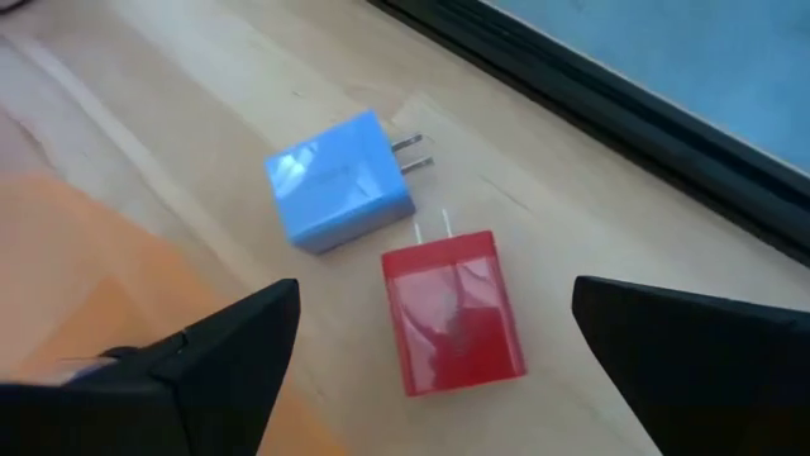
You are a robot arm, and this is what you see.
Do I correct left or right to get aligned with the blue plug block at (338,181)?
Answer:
left
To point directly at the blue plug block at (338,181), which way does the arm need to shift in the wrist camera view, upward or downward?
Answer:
up
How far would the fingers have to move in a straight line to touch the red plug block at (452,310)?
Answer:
1.9 in
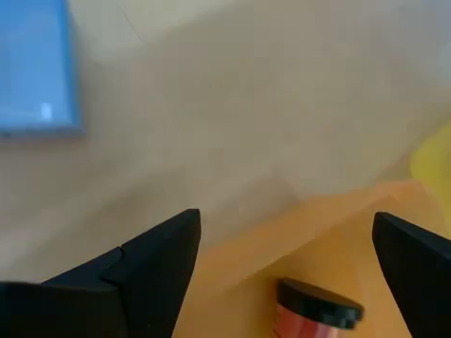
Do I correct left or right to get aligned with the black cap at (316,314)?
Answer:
right
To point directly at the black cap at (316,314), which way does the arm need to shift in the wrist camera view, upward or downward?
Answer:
down
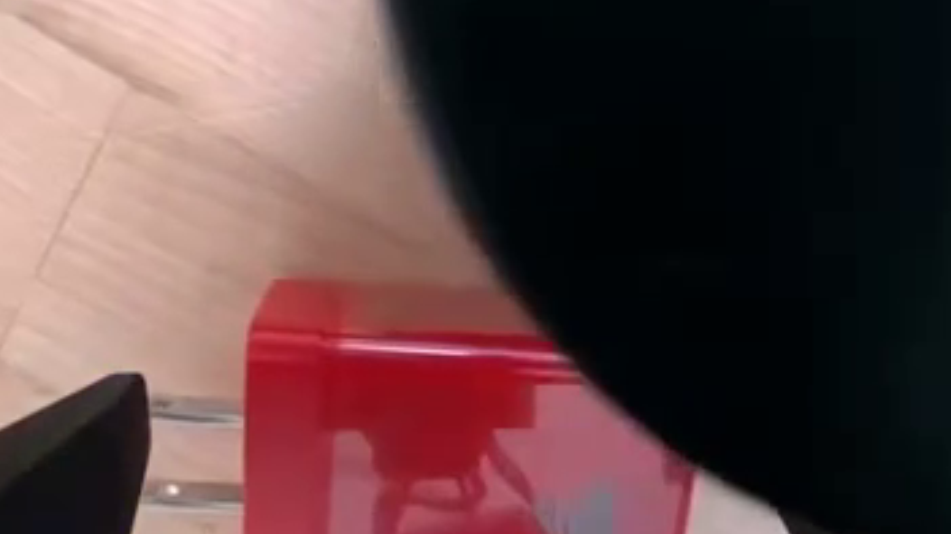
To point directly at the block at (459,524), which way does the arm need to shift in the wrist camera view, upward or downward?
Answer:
down
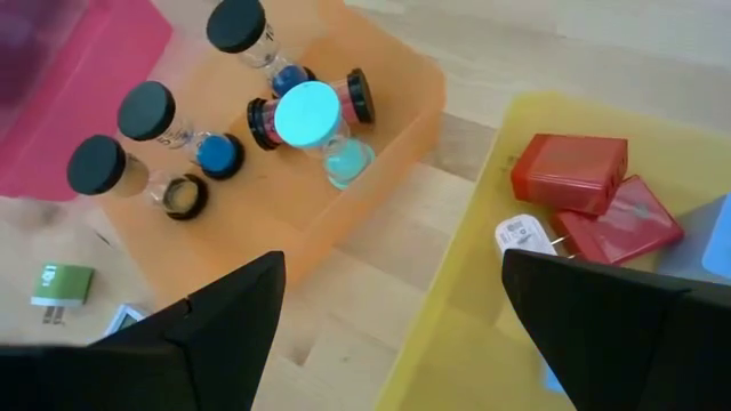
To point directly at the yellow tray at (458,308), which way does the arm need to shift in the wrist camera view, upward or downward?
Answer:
down
